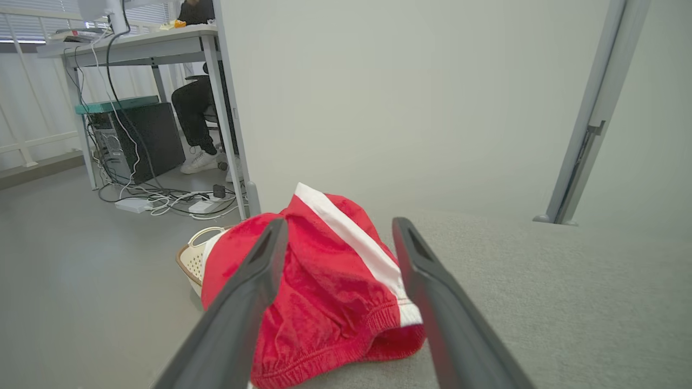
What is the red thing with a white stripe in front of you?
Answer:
A piece of clothing
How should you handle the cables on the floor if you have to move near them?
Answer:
Steer around them and avoid pulling or snagging them, since they may be connected to equipment.
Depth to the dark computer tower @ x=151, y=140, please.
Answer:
~164.1 cm.
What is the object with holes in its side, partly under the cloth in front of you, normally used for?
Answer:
Holding or carrying things
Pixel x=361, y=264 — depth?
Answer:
~21.0 cm.
